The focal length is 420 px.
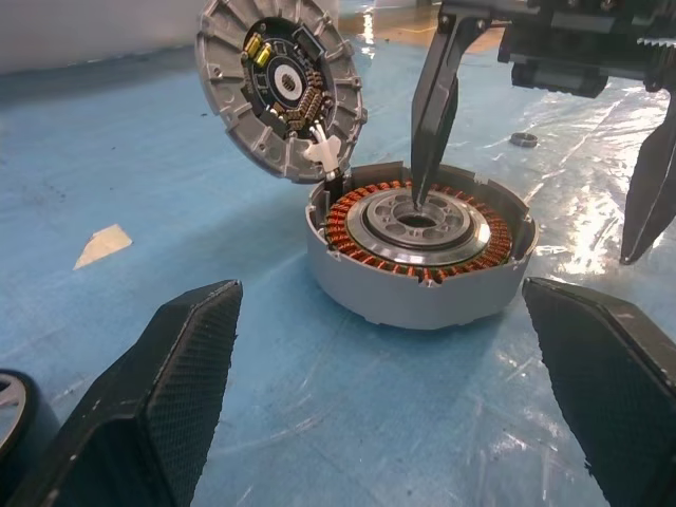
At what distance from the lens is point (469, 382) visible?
0.478 feet

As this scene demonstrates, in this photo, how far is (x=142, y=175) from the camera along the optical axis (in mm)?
283

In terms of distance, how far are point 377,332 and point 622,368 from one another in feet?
0.337

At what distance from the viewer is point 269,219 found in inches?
9.22

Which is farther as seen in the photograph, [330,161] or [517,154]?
[517,154]

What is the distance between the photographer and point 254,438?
129mm

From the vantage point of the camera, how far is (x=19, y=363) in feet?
0.505

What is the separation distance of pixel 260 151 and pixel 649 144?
0.140 metres

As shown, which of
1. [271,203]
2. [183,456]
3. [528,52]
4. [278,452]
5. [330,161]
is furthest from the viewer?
[271,203]

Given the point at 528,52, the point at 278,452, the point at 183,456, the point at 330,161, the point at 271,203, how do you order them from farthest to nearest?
the point at 271,203 > the point at 330,161 > the point at 528,52 > the point at 278,452 > the point at 183,456

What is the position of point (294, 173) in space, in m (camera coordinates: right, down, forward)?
(-0.018, -0.035, 0.169)

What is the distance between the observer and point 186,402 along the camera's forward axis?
70 millimetres

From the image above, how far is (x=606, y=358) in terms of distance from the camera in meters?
0.071

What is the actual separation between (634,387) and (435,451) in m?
0.073

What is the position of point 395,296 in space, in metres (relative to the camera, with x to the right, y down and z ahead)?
(0.019, 0.012, 0.139)

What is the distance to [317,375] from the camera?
0.148 meters

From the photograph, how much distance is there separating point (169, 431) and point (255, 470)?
0.066 meters

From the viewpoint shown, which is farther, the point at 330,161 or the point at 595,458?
the point at 330,161

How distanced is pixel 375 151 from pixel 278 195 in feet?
0.310

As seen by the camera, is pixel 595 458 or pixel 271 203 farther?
pixel 271 203

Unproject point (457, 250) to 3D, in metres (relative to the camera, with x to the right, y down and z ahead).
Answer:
(0.044, -0.003, 0.153)

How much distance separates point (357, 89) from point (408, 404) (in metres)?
0.147

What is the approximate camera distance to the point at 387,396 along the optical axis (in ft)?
0.464
